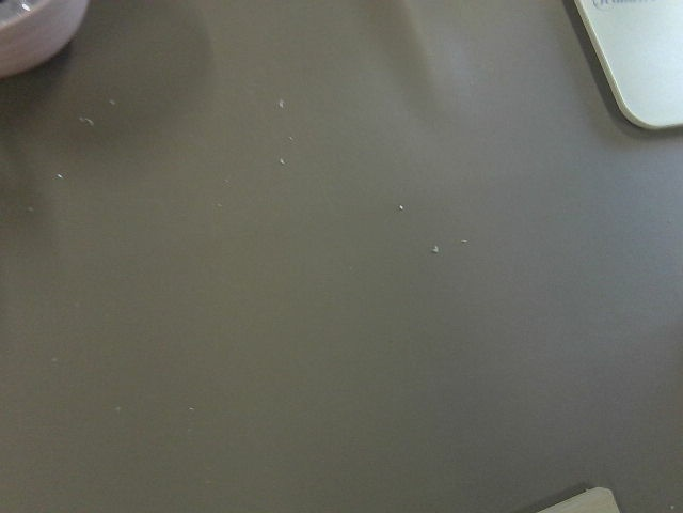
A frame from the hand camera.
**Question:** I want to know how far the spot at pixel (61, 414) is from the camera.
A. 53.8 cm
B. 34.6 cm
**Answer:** B

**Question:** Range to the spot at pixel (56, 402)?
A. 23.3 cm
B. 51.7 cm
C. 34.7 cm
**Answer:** C

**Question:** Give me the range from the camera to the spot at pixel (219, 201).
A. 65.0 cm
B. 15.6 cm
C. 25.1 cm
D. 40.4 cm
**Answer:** D

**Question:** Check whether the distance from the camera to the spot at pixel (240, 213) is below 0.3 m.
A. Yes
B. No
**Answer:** B

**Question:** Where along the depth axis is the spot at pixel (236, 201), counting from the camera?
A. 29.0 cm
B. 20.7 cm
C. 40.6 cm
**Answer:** C

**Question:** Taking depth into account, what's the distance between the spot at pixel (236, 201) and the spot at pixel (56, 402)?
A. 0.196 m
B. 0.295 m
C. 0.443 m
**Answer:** A

